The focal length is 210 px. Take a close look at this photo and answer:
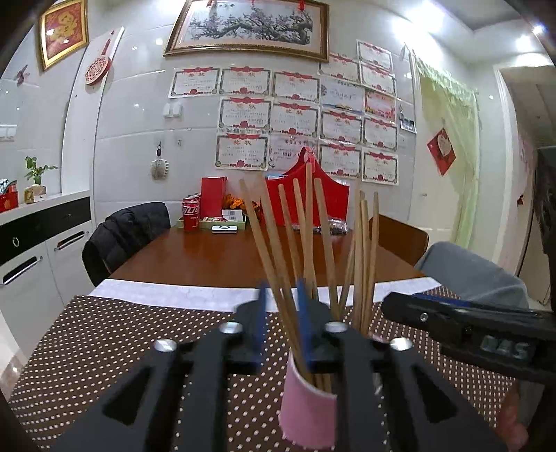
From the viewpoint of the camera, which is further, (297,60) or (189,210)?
(297,60)

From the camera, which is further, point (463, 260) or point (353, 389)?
point (463, 260)

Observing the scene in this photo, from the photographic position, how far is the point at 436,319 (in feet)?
0.26

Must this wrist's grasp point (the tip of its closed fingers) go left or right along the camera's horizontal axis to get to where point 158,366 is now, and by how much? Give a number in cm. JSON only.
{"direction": "left", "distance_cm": 4.1}

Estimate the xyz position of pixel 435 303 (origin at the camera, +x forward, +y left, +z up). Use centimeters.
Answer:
(8.9, -8.5, -3.8)

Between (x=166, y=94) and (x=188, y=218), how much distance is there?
77.5 cm

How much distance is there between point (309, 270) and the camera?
0.522ft

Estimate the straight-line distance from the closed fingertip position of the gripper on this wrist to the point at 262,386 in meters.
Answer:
0.16

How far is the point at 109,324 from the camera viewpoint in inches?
9.23

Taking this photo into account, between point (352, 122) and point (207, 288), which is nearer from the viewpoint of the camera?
point (207, 288)

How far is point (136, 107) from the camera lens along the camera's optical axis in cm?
86.8

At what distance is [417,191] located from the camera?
134.5 centimetres

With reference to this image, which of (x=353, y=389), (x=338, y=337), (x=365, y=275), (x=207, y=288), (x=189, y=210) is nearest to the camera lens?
(x=353, y=389)

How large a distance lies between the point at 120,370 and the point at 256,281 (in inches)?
12.91

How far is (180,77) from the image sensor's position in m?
0.87

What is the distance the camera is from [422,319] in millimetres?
92

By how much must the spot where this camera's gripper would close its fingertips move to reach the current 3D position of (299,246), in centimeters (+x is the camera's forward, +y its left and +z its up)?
(58.4, -6.5, -1.1)

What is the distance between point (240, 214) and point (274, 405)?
86.8 cm

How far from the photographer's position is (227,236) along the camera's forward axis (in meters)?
0.75

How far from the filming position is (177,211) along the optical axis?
1.07 m

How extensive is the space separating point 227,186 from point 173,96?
0.62 meters

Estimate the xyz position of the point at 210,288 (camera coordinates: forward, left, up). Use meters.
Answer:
(0.395, 0.135, -0.109)

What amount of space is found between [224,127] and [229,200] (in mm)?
396

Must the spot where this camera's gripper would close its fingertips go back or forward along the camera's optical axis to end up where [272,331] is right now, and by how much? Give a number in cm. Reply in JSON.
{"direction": "forward", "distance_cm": 17.0}

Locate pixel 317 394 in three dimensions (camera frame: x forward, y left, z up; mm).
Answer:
(100, -23, -97)

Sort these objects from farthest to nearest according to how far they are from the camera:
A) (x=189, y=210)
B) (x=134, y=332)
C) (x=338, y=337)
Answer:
(x=189, y=210)
(x=134, y=332)
(x=338, y=337)

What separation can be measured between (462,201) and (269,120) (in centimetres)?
193.3
